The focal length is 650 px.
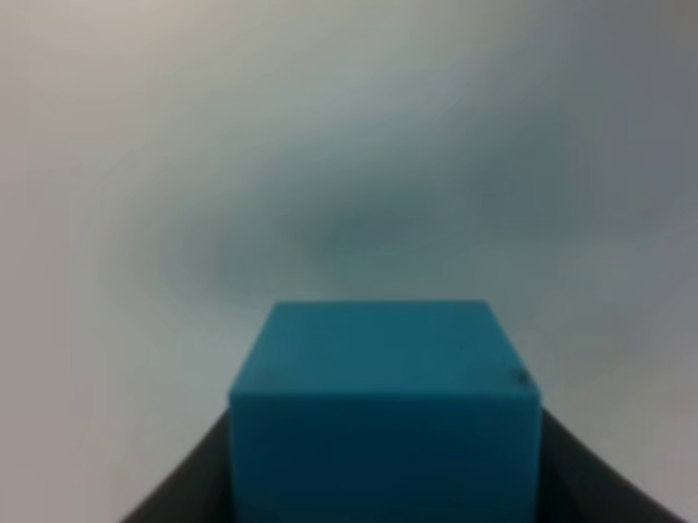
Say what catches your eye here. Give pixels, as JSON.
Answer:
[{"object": "blue block", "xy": [384, 404]}]

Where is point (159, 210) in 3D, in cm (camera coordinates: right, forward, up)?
(-4.2, 14.7, 1.2)

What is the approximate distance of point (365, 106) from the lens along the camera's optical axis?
0.454 ft

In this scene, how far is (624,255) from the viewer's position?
159 mm

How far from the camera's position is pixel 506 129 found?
142 mm

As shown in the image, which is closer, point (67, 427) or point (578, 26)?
point (578, 26)

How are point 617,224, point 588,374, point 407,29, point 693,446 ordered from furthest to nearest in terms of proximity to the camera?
point 588,374 > point 617,224 > point 407,29 > point 693,446

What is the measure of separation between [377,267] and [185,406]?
6.5 centimetres

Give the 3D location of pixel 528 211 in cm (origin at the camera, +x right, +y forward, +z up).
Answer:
(4.2, 15.2, 1.2)

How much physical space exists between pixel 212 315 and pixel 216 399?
0.026 metres

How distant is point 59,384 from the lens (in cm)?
16.9

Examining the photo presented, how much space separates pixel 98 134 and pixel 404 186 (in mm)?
66

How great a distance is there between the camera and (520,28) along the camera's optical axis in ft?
0.434

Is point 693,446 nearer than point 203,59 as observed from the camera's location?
Yes

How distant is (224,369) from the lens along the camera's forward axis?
17.0 cm

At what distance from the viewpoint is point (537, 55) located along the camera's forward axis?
135 mm

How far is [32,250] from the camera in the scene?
151mm
